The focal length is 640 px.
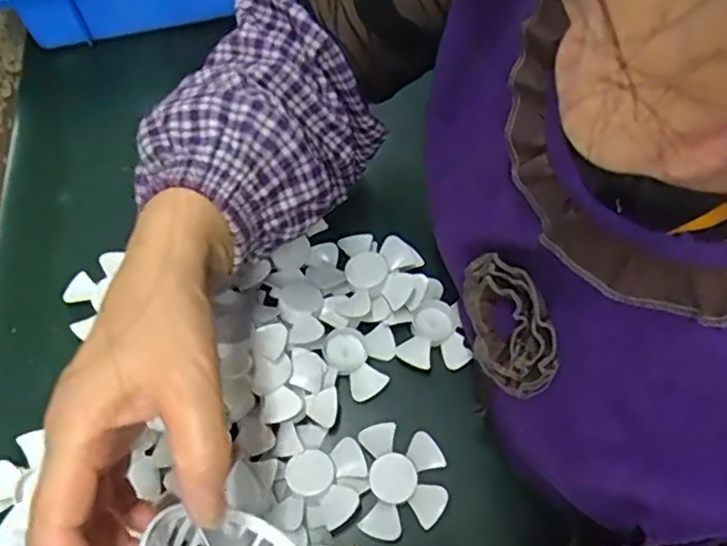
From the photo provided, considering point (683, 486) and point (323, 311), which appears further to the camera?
point (323, 311)

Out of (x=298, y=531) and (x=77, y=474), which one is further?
(x=298, y=531)

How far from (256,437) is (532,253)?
232mm

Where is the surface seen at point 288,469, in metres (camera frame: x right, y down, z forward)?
(-0.048, 0.125, 0.406)

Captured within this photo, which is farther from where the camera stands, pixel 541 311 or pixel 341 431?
pixel 341 431

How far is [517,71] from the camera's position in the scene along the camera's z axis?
0.286 metres

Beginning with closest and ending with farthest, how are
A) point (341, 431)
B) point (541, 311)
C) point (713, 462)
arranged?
point (713, 462) → point (541, 311) → point (341, 431)

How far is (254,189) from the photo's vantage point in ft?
1.101

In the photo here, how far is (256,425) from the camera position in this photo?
1.423 feet

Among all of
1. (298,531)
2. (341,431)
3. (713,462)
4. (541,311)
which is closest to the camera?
(713,462)

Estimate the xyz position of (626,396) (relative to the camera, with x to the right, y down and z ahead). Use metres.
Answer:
(0.113, 0.053, 0.275)

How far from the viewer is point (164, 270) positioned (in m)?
0.287

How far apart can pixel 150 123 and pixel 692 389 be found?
0.286m

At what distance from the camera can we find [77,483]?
24.3 centimetres

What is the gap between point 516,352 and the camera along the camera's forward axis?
1.035 feet

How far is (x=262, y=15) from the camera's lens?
390mm

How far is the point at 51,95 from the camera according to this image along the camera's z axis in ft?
1.789

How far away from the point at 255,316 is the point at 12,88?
332 millimetres

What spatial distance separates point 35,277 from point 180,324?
27.4 cm

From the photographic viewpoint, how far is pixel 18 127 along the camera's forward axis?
52.2 centimetres

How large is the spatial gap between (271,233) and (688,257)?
212 mm

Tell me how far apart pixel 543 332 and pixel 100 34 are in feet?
1.595

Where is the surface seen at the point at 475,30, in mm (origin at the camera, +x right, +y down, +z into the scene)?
(55, -120, 316)
